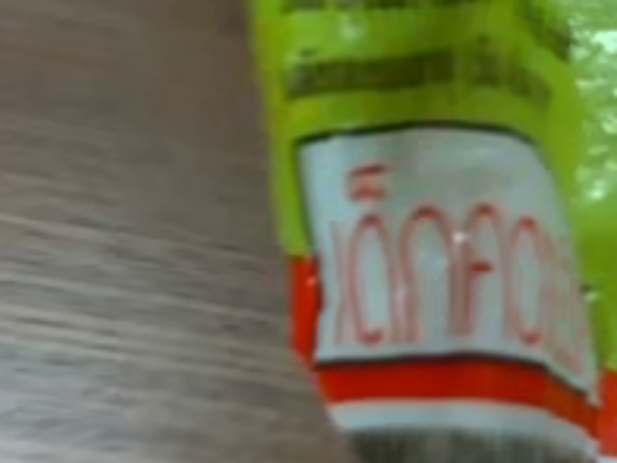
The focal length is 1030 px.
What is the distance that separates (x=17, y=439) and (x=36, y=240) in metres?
0.033

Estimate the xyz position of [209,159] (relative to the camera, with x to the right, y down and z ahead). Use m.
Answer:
(-0.014, -0.011, 0.154)

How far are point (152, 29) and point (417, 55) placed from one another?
82mm

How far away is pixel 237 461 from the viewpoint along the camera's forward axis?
168mm

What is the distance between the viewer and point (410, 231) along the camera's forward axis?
0.233 ft

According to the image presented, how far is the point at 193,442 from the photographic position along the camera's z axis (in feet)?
0.550

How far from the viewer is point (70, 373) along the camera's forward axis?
167 mm

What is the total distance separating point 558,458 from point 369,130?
2.7 cm

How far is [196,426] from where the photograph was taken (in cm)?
16.7

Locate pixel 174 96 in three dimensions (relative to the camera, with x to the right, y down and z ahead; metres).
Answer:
(-0.018, -0.019, 0.153)

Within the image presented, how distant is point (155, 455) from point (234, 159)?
4.9 cm

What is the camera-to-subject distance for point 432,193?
0.071 m

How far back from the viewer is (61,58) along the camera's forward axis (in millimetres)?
153

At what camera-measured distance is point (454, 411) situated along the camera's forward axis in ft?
0.228

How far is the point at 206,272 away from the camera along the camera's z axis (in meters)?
0.159

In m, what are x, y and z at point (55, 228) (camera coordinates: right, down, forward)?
(-0.036, -0.001, 0.161)
